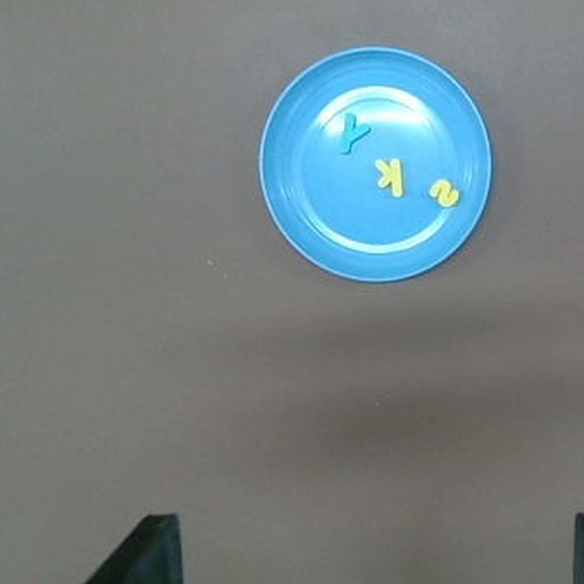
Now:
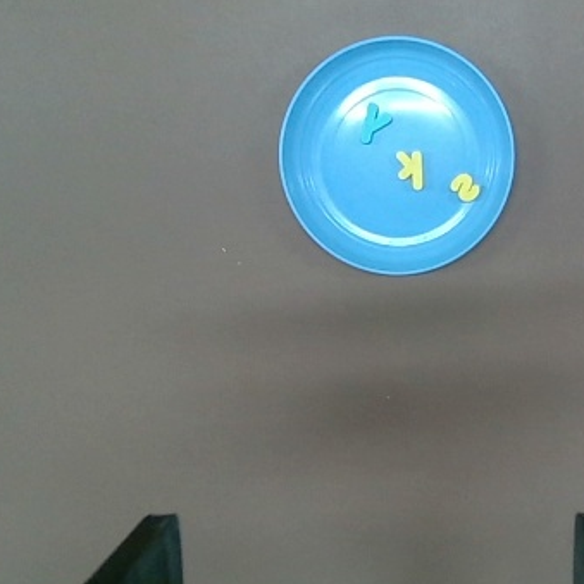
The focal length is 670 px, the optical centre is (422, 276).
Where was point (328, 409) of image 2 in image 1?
[317, 417]
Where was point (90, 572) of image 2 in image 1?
on the gripper
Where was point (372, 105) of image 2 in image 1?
[350, 116]
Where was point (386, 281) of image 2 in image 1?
[370, 288]
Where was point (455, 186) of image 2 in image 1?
[434, 192]
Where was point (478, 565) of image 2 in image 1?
[472, 569]
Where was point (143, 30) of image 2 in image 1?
[124, 49]
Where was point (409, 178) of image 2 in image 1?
[388, 186]
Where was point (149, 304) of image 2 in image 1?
[137, 318]
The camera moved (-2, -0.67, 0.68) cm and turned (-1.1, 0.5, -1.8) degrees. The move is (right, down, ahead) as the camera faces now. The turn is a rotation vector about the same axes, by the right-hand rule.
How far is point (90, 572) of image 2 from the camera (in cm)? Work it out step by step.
Same point in image 1: it moves with the camera, so can't triangulate
Depth ≈ 65.8 cm
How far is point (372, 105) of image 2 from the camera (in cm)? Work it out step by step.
Same point in image 1: (350, 116)
Lens distortion: small
With the camera's turn undone = (350, 116) rotated by (1.1, -0.5, 1.8) degrees = (349, 100)
Parallax in x = 349 - 372 = -23 px
Pixels from centre = 349 - 422 = -73 px
Depth = (focal length · move right - pixels from centre · move ahead) / parallax = (670 · (-2) - (-73) · 0.68) / (-23) = (-1340 - (-49.64)) / (-23) = -1290.36 / (-23) = 56.1 cm
